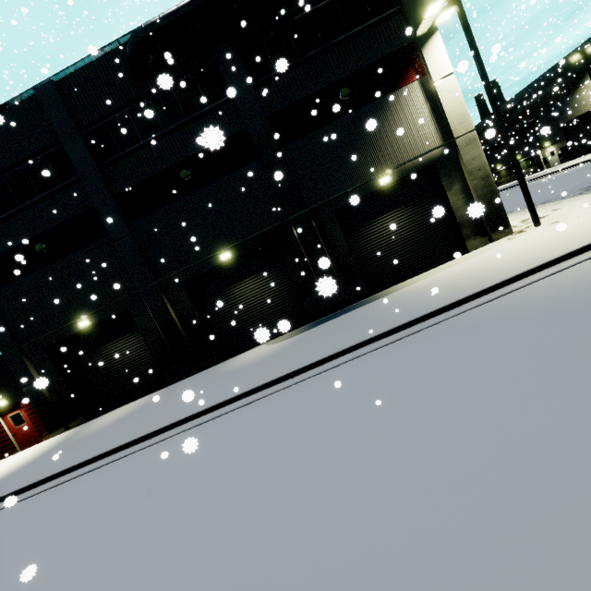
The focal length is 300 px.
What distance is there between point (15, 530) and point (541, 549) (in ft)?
37.3

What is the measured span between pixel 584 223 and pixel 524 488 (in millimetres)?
11105

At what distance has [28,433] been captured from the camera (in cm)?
1584

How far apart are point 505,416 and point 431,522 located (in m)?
1.90

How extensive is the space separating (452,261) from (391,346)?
7410 mm

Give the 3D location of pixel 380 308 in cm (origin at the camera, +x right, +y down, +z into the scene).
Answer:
(325, 51, 1123)

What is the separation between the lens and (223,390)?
10.3 m

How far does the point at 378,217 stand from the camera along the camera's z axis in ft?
45.9

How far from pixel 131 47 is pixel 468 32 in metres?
13.6

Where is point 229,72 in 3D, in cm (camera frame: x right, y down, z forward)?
(-288, -972, 1288)

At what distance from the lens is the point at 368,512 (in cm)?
371

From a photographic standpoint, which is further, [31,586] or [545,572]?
[31,586]

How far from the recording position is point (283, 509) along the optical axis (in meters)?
4.38

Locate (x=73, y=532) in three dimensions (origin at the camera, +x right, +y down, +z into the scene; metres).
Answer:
(-4.76, 5.07, 6.33)

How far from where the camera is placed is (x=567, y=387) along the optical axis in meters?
4.20

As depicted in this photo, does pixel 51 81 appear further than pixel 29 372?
No

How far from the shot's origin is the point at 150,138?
13555mm

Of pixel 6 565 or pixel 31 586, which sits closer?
pixel 31 586

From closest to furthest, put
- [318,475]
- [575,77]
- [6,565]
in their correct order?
[318,475] < [6,565] < [575,77]

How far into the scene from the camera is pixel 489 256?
11484 mm

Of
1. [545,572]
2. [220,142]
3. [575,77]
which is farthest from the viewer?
[575,77]

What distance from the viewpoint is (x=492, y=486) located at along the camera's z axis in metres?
3.35

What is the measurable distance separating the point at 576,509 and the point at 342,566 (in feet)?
7.85
